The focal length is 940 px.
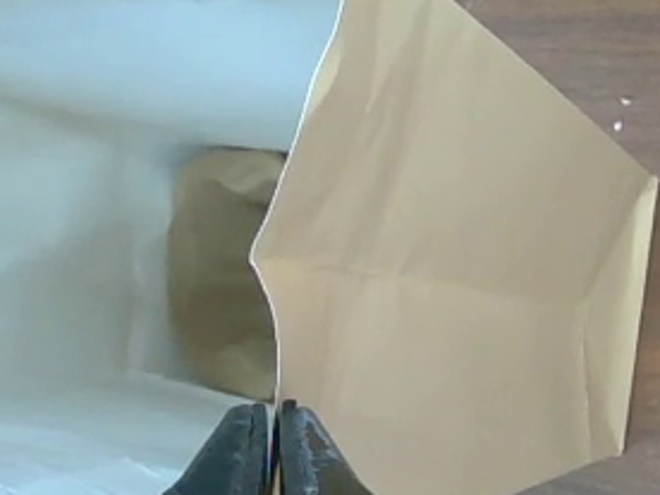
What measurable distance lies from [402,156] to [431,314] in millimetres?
41

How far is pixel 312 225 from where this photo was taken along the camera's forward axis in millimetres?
162

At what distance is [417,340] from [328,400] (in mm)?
38

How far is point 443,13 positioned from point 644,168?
0.221m

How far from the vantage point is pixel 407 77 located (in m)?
0.178

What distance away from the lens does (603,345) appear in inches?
13.42

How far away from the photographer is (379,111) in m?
0.171

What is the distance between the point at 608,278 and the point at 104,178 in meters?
0.210

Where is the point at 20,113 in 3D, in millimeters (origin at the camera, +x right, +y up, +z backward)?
(-116, 50, -351)

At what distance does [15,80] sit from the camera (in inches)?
12.40

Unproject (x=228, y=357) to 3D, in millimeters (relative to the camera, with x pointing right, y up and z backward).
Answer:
(-47, -51, -429)

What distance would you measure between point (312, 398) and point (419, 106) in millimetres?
60

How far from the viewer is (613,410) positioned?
0.353 metres

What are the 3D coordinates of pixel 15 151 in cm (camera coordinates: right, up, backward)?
(-12.0, 3.6, -35.7)

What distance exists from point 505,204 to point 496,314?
29mm

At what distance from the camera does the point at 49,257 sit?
381 millimetres

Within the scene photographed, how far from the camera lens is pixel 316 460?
0.379 ft

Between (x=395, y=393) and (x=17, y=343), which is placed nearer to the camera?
(x=395, y=393)

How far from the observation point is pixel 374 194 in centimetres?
17.7
